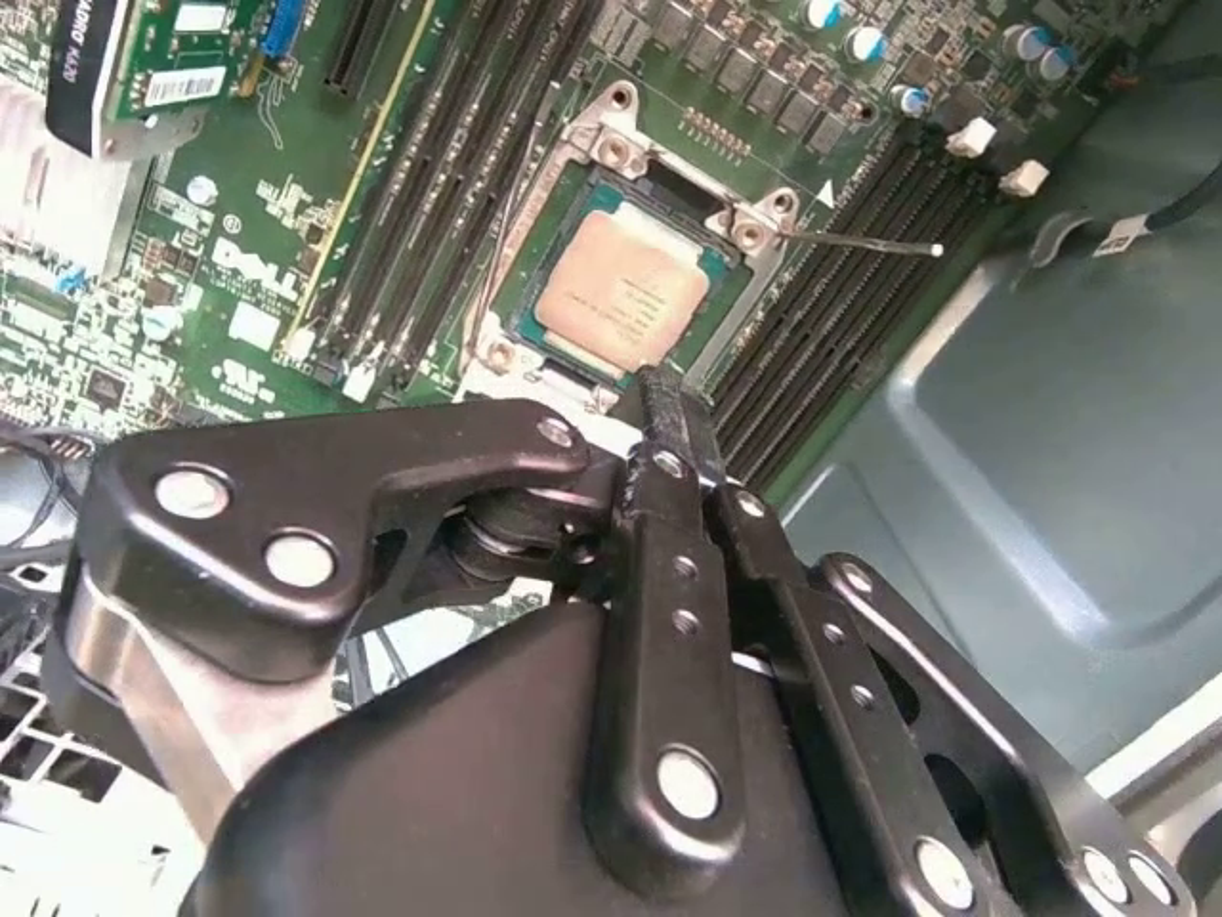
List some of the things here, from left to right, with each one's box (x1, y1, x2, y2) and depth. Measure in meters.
- green motherboard: [0, 0, 1178, 499]; 0.223 m
- black cable: [1111, 53, 1222, 90]; 0.192 m
- black cable: [1146, 162, 1222, 233]; 0.172 m

